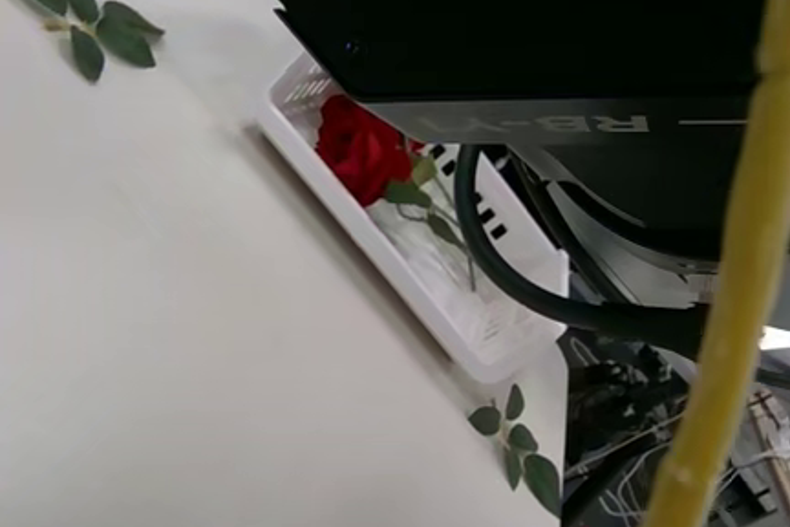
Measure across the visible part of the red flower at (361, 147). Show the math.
Actual size ≈ 10.7 cm
Opposite edges: (325, 104), (388, 180)
Apparent size = sqrt((388 - 325)^2 + (180 - 104)^2) = 99 px
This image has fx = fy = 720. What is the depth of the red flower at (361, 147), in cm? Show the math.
Depth = focal length * actual size / apparent size = 720 * 10.7 / 99 = 77.8 cm
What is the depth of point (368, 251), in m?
0.669
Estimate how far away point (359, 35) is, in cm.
9.0
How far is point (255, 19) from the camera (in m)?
0.838
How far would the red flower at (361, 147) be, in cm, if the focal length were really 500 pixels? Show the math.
Depth = focal length * actual size / apparent size = 500 * 10.7 / 99 = 54.0 cm
